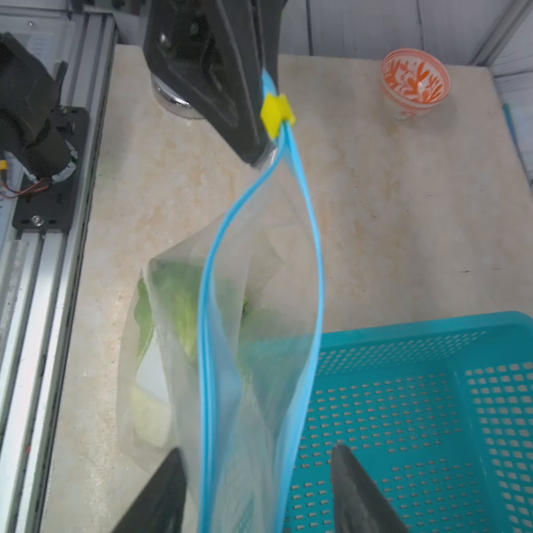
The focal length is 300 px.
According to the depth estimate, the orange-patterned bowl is 47.4 cm from the camera.
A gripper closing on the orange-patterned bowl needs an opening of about 10.4 cm.
